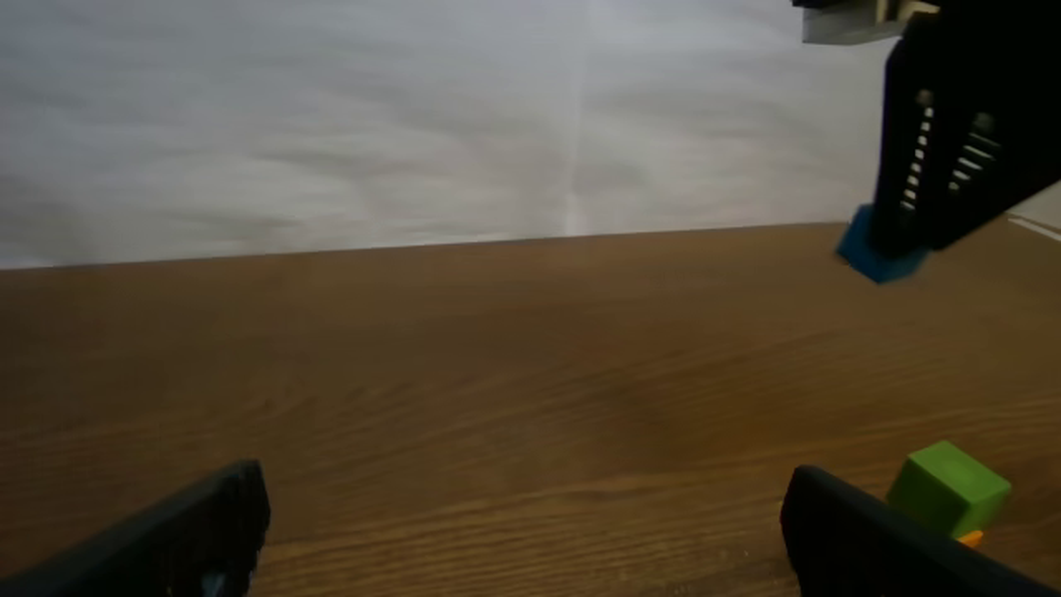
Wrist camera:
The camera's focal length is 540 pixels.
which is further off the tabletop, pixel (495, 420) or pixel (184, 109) pixel (184, 109)
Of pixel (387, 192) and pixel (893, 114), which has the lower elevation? pixel (387, 192)
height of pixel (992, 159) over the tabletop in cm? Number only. 22.1
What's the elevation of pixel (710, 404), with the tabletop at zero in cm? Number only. 0.0
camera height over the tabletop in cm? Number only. 25.9
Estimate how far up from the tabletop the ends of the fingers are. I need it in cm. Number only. 18.1
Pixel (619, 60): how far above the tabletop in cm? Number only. 21.2
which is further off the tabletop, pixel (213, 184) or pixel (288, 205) pixel (213, 184)
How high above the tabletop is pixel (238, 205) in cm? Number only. 5.6
